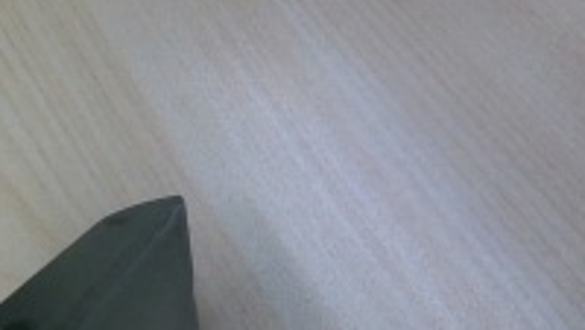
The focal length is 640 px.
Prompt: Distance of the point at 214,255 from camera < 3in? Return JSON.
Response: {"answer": false}

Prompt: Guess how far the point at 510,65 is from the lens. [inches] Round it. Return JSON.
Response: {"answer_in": 5}

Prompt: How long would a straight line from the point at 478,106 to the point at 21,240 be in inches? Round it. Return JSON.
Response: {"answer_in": 3}

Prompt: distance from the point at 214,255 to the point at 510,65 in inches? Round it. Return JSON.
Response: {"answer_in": 3}

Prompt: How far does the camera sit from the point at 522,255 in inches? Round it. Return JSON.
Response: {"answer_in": 4}

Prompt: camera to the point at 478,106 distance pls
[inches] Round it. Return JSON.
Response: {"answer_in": 5}

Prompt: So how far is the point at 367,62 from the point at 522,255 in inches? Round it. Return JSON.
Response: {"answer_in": 2}

